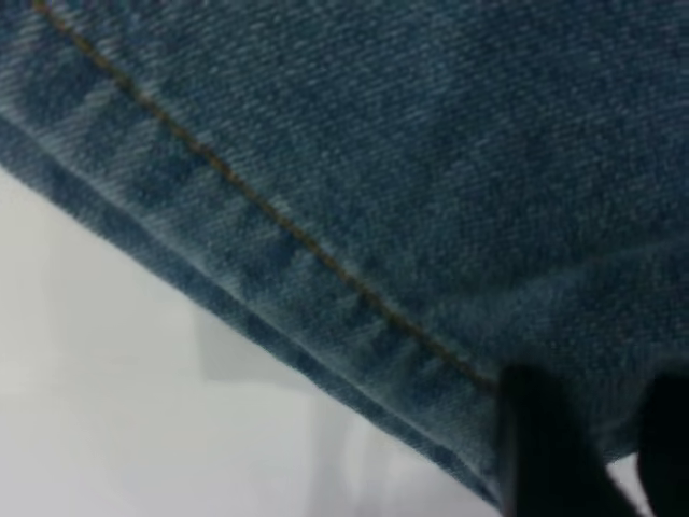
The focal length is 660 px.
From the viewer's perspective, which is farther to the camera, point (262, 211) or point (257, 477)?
point (257, 477)

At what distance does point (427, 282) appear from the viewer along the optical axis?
108mm

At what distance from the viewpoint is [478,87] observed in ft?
0.314

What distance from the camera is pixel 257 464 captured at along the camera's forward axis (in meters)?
0.143

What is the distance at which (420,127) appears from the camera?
0.098 metres

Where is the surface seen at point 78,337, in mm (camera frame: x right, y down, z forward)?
(-51, 14, 125)

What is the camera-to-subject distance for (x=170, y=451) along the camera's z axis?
0.143m

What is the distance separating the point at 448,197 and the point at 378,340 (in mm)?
27

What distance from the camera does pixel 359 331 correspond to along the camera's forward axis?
111mm

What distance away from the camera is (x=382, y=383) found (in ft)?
0.380

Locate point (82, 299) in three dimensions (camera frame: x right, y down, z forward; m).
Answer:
(-0.048, 0.006, 0.120)

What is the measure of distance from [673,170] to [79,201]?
9.2 cm

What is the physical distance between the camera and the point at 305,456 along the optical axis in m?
0.141

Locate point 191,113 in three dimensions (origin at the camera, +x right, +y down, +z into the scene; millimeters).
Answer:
(-24, -23, 98)

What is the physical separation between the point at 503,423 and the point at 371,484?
1.60 inches

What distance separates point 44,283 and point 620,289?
0.323 feet

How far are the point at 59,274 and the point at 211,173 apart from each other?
3.7 cm

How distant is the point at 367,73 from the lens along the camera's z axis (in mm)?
96

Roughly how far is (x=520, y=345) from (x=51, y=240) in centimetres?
8.1

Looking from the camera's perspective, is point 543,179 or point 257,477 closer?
point 543,179

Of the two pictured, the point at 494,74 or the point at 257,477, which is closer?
the point at 494,74
